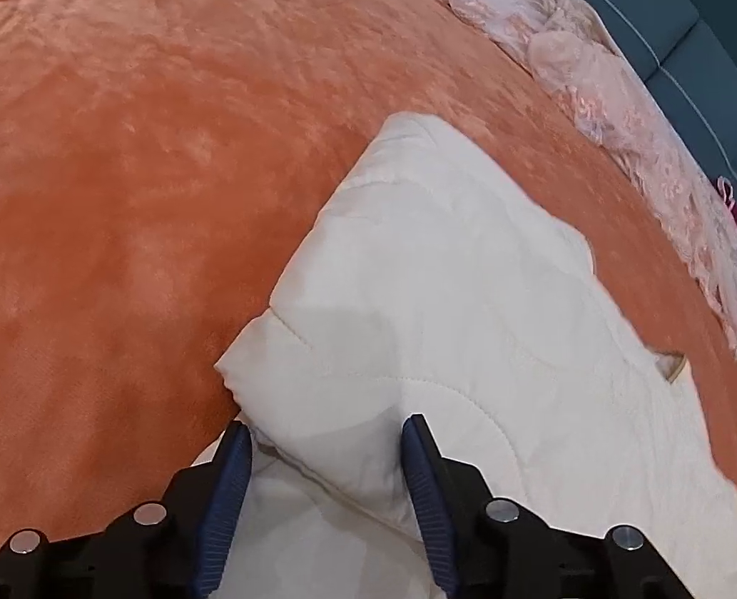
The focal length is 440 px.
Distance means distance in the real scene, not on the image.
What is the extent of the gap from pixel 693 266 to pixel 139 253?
4.474ft

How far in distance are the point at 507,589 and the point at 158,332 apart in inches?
4.86

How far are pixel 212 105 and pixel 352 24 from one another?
272 mm

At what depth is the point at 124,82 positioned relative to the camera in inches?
6.85

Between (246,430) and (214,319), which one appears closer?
(246,430)

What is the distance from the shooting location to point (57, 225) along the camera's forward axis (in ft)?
0.407

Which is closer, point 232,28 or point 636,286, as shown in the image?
point 232,28

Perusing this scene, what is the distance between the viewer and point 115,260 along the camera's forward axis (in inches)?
5.25

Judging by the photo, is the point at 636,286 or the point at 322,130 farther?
the point at 636,286

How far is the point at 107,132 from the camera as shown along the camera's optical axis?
0.155 m

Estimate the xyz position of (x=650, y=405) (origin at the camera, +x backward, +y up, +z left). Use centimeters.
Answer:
(-28.6, -7.9, -22.3)

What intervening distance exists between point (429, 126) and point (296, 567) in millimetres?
231

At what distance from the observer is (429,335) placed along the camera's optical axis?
0.161 m

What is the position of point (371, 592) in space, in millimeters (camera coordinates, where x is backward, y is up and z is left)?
(-107, -84, -3)

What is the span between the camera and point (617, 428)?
23.5 cm

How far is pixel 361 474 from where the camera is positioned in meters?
0.120

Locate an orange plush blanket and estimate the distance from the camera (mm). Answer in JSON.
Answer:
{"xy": [37, 194], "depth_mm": 123}

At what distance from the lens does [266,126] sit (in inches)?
8.61

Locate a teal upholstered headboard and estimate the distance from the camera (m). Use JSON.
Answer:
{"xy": [643, 16], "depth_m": 1.025}
